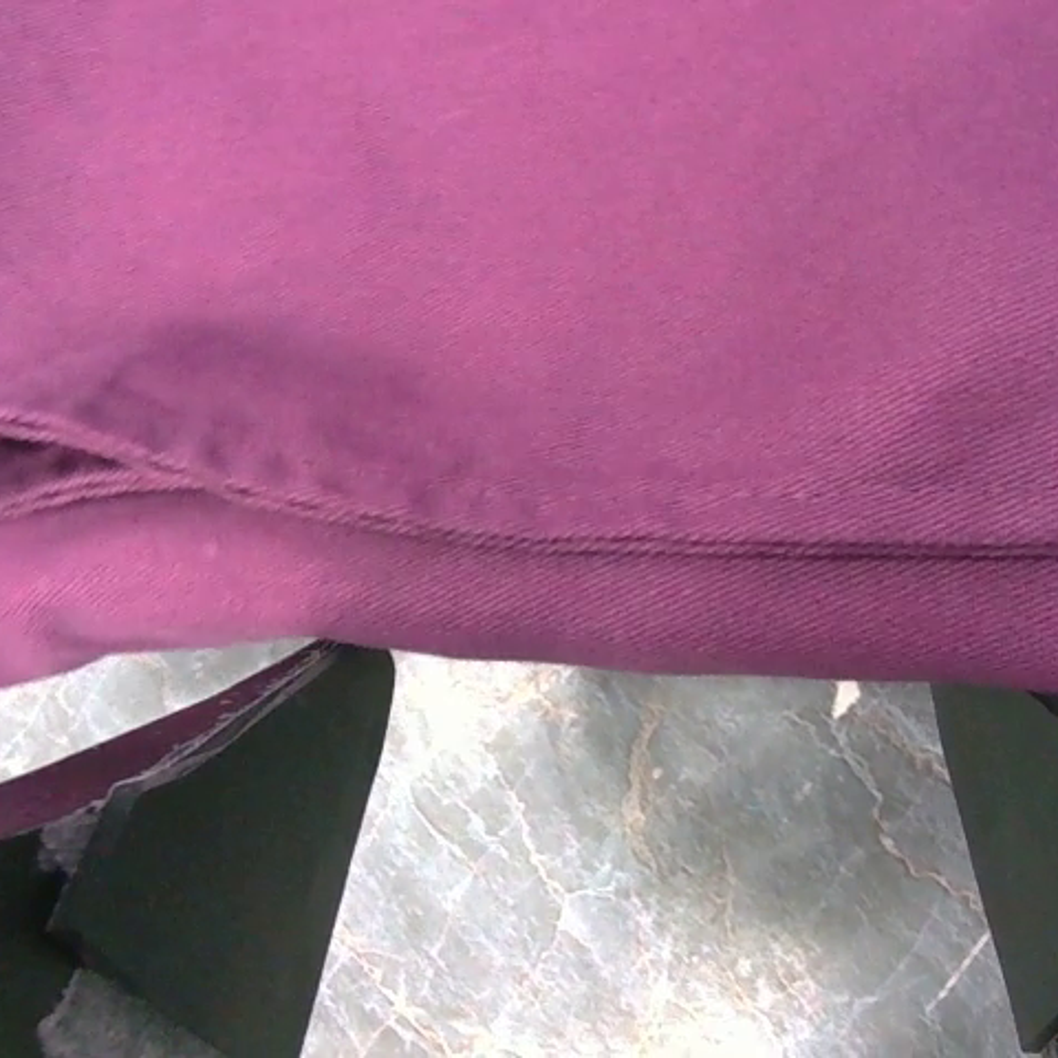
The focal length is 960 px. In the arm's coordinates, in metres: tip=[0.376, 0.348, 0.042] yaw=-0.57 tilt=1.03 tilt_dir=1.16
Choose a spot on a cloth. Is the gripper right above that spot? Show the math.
Cloth: at (902, 340)
Spot straight below the gripper: (657, 639)
Offset right in the picture: about 0.039 m
Offset up in the picture: about 0.034 m
Picture right, in the arm's axes = (cos(yaw), sin(yaw)) = (cos(-0.57), sin(-0.57)) = (0.842, -0.540)
Picture up, in the arm's axes = (-sin(yaw), cos(yaw)) = (0.540, 0.842)
Move = offset right * picture right + offset up * picture up = 0.039 * (0.842, -0.540) + 0.034 * (0.540, 0.842) = (0.051, 0.008) m
Target = tip + move = (0.376, 0.348) + (0.051, 0.008) = (0.427, 0.356) m
Distance to move = sqrt(0.051^2 + 0.008^2) = 0.052 m
Lined up (within 0.02 m)? 0.052 >= 0.02, so no
